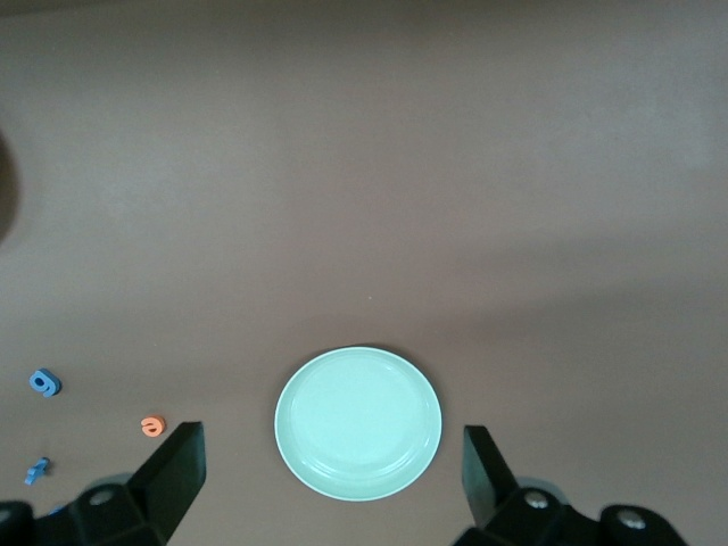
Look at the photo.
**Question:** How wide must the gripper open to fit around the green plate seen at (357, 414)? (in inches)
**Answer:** 7.8 inches

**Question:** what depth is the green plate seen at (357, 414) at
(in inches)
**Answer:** 21.4 inches

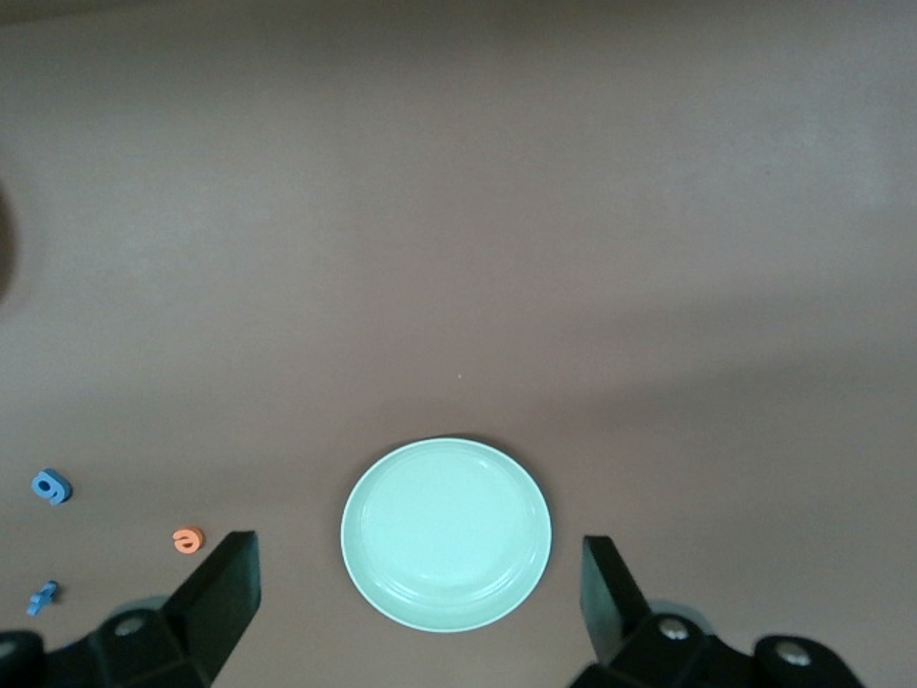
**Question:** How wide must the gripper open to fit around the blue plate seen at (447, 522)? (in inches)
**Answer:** 7.8 inches

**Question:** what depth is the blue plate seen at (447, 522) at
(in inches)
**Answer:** 21.4 inches

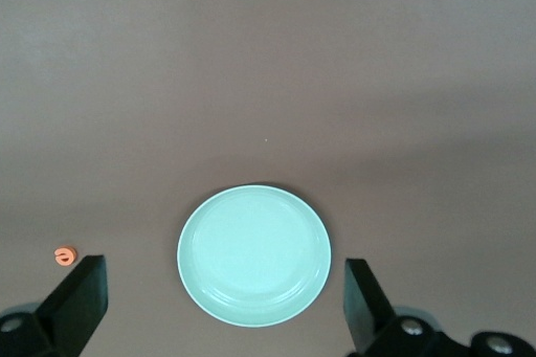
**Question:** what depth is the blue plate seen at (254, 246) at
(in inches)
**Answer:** 21.3 inches

